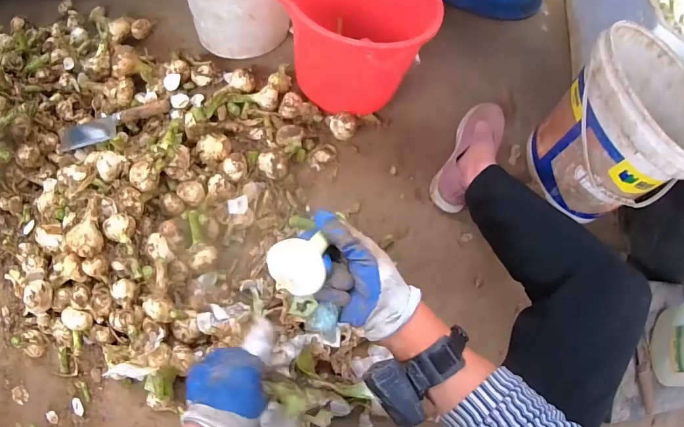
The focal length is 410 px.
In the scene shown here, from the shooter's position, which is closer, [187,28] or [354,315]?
[354,315]

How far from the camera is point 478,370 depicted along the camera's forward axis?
1.139 feet

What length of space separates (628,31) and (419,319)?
715 mm

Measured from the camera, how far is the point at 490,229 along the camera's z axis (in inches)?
24.82

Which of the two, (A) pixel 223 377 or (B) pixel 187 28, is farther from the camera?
(B) pixel 187 28

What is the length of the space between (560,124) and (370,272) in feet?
1.86

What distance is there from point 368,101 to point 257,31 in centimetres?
28.3

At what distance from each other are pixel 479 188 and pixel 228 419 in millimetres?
531

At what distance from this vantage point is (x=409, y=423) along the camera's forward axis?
341mm

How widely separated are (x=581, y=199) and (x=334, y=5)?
628mm

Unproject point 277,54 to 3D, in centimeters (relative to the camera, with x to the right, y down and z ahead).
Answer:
(-14.0, -35.9, 85.6)

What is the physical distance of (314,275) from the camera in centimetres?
35.7

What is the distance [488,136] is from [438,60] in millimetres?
265

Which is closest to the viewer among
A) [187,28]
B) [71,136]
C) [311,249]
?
[311,249]

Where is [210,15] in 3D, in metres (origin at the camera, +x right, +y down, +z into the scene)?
(-0.258, -0.399, 0.714)

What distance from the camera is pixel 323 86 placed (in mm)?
739

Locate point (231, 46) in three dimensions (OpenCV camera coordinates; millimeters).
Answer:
(-233, -361, 795)

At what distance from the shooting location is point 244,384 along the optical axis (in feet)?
1.23

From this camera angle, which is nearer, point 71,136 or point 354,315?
point 354,315

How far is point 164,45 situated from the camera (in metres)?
0.85

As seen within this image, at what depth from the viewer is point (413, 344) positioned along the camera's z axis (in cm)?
35.8

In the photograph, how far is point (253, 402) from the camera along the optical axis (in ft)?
1.22

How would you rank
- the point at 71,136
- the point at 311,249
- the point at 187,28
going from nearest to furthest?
the point at 311,249 < the point at 71,136 < the point at 187,28
